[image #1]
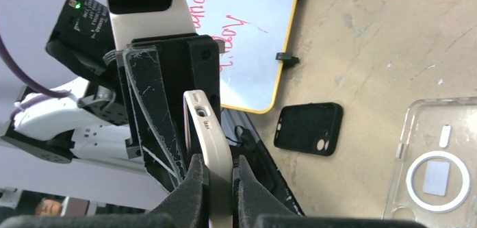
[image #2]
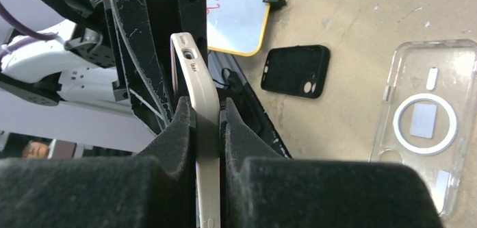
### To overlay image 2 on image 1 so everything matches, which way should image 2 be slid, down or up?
Down

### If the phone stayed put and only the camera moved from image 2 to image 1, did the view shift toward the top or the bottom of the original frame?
The top

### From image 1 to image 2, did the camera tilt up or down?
Down

